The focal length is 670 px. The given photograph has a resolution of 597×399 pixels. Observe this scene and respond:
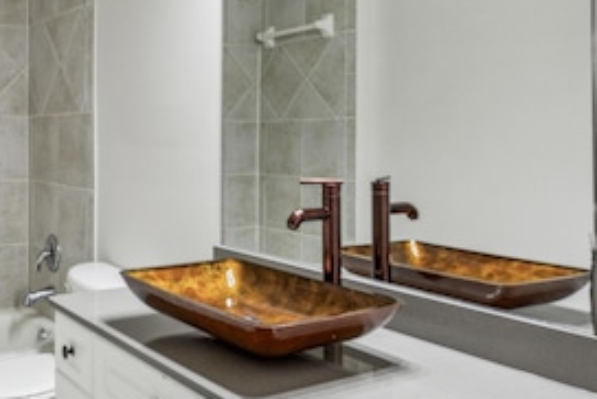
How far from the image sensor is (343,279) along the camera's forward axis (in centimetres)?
174

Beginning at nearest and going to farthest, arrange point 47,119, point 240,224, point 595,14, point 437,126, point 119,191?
point 595,14
point 437,126
point 240,224
point 119,191
point 47,119

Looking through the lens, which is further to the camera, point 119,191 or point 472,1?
point 119,191

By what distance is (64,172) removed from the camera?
2938 mm

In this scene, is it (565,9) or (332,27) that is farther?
(332,27)

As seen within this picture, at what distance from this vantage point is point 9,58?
3.18 m

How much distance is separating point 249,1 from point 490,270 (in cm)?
100

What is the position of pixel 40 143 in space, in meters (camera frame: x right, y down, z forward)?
(-1.27, -0.27, 3.16)

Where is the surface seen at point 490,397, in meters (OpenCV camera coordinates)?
(0.30, 0.32, 1.23)

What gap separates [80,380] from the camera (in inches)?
62.3

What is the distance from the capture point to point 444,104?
5.15 feet

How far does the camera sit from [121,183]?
2.55 meters

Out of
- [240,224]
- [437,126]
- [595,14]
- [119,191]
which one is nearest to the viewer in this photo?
[595,14]

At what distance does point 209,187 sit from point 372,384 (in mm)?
1026

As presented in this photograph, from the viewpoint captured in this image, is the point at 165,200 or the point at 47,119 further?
the point at 47,119

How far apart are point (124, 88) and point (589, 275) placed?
1.75 meters

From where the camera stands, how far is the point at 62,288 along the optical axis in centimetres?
294

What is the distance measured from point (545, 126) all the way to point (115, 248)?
1.72 m

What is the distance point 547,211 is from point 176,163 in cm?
122

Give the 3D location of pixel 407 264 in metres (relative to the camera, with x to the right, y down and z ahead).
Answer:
(0.23, 0.14, 1.63)

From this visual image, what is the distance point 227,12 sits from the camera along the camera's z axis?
2015 mm

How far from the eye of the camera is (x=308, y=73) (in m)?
1.84

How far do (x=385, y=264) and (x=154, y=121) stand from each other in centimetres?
108
